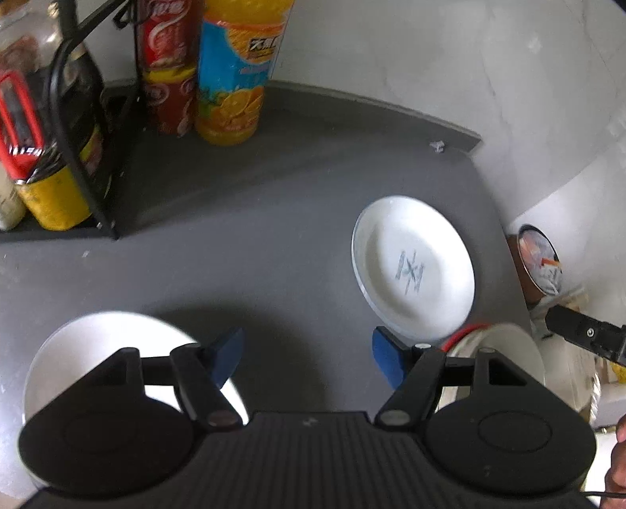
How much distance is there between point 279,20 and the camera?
0.694 feet

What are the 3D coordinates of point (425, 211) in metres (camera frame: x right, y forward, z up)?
(0.147, 0.365, 0.056)

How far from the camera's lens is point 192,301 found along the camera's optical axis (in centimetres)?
26.5

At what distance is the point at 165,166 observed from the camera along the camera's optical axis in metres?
0.312

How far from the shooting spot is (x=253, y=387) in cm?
25.1

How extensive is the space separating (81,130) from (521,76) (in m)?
0.623

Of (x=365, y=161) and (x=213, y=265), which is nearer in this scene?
(x=213, y=265)

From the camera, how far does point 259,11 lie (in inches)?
7.54

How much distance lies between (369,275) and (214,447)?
0.940 ft

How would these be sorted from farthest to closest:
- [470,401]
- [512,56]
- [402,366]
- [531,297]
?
[531,297] > [512,56] > [402,366] > [470,401]

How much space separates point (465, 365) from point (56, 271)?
351 millimetres

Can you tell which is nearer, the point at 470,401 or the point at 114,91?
the point at 470,401

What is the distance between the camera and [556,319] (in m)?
0.146

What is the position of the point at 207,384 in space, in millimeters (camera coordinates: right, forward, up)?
(-29, 73, -36)

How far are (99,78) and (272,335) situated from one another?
1.090 ft

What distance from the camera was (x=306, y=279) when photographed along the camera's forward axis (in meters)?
0.311

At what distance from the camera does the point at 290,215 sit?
33.7 centimetres

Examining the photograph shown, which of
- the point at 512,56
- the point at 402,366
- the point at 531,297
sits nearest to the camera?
the point at 402,366

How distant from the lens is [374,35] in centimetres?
30.3

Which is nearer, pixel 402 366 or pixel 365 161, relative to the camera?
pixel 402 366

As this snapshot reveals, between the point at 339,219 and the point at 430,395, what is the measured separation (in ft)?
0.974

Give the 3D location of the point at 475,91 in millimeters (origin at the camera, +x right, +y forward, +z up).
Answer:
(282, 397, 283)

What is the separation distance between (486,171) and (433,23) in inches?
18.11
